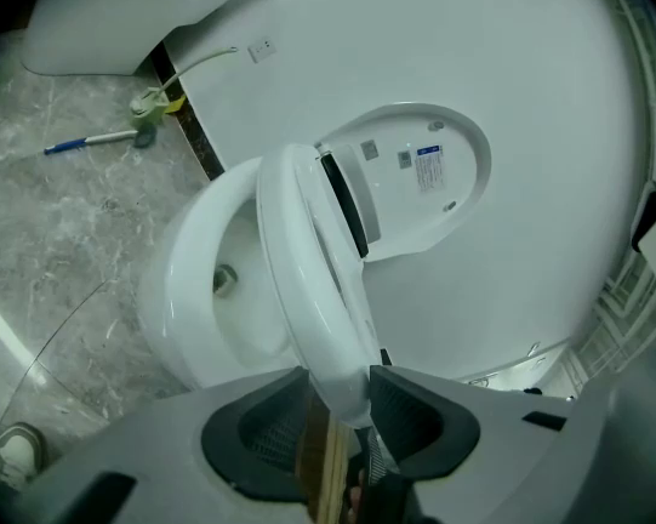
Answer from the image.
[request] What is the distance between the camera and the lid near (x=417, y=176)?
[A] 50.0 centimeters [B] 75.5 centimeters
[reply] A
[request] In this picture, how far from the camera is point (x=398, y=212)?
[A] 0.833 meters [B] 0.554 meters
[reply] B
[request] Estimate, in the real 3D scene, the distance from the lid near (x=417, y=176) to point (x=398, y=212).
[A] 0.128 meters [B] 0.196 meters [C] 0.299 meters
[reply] A
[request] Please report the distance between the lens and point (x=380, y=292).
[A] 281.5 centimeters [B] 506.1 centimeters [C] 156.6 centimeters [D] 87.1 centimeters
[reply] D
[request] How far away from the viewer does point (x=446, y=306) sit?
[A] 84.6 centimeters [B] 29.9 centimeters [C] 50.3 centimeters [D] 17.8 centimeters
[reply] A
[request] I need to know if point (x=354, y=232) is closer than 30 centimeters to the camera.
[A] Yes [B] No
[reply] B
